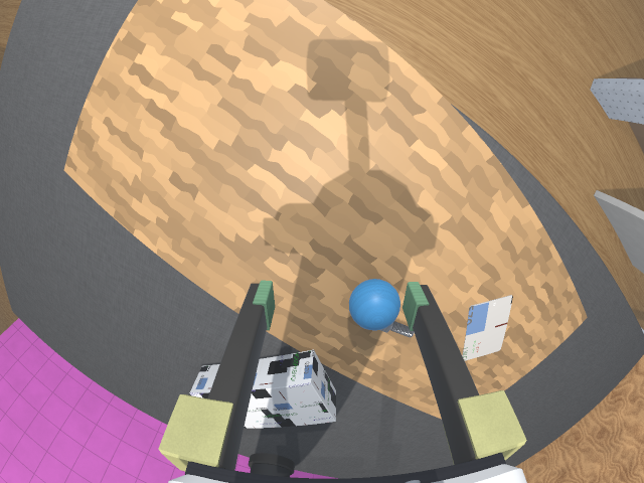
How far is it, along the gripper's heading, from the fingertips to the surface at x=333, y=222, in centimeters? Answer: about 6.6 centimeters
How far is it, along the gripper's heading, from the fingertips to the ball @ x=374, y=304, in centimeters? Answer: about 2.5 centimeters
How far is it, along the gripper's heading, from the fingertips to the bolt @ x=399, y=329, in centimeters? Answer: about 4.9 centimeters
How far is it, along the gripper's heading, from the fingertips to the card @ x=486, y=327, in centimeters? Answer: about 5.7 centimeters
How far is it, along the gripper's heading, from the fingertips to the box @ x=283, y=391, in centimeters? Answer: about 1.6 centimeters
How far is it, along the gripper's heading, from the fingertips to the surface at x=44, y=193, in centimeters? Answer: about 7.6 centimeters
